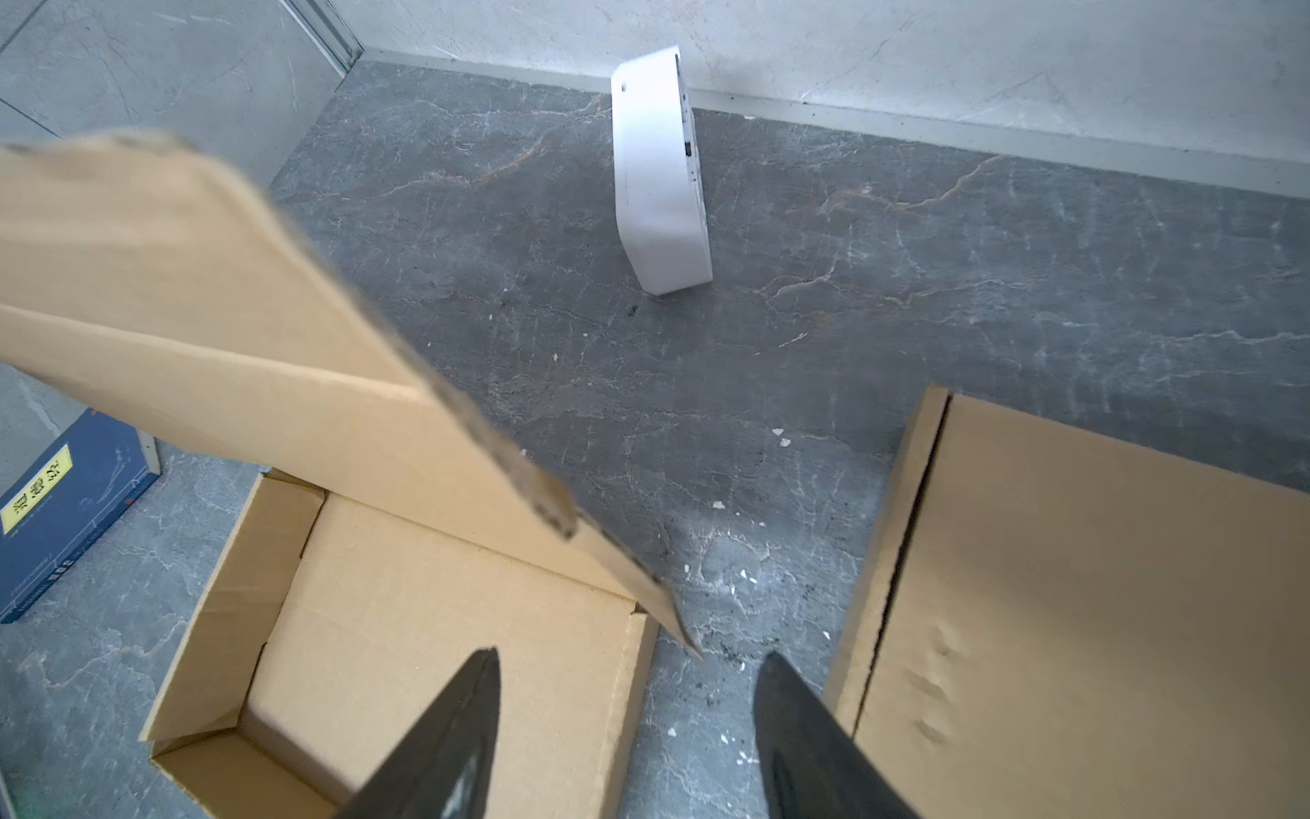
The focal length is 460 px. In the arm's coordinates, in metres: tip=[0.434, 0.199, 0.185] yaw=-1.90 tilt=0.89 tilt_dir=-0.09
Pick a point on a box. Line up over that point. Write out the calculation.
Box: at (1071, 667)
Going straight down, the gripper lands at: (709, 636)
Offset right in the image ≈ 0.133 m
Offset up in the image ≈ -0.006 m
Image right, in the arm's axes = (cos(yaw), sin(yaw)) = (cos(-1.90), sin(-1.90)) = (-0.323, -0.946)
Image up, in the arm's axes = (-sin(yaw), cos(yaw)) = (0.946, -0.323)
Move = offset right · image right + offset up · image up = 0.133 · (-0.323, -0.946) + (-0.006) · (0.946, -0.323) = (-0.049, -0.124) m
New position = tip + move = (0.434, 0.199) + (-0.049, -0.124) = (0.385, 0.075) m
Length of the move = √((-0.049)² + (-0.124)²) = 0.133 m
Lined up before the move (within 0.02 m)? 0.133 ≥ 0.02, so no
